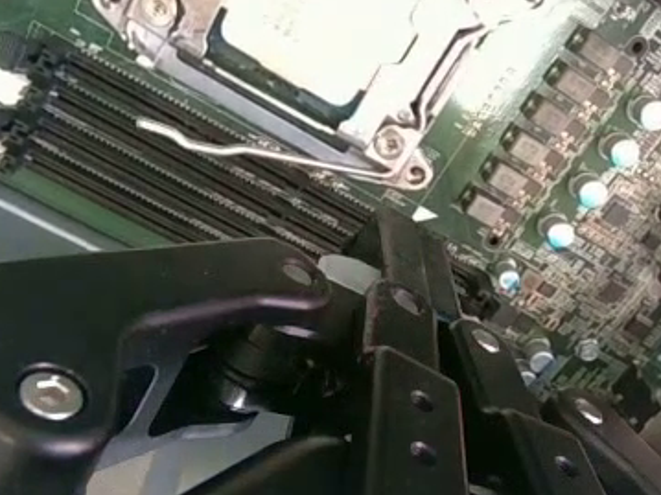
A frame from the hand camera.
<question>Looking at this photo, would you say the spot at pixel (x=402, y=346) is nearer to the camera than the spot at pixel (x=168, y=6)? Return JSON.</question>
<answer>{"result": true}</answer>
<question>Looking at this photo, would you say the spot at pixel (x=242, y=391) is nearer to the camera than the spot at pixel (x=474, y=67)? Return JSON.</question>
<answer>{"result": true}</answer>
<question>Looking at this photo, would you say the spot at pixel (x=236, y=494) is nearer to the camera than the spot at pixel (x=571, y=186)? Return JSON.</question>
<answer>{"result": true}</answer>
